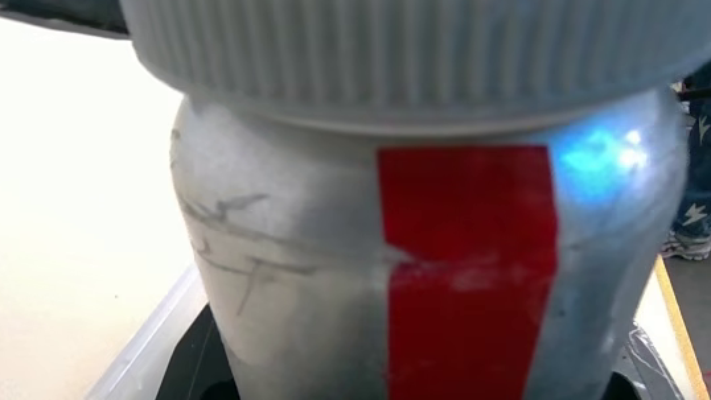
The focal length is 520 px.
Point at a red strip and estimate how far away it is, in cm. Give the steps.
Location: (468, 210)
Edge pixels: (389, 295), (549, 291)
Size in the image = √((549 - 389)² + (295 - 291)²) = 160 px
Physical size ≈ 1.6 cm
Distance from the camera = focal length × physical size / size in the image = 520 × 1.6 / 160 = 5.2 cm
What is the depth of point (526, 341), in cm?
5.7
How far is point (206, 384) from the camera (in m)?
0.083
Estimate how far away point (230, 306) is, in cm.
6.4
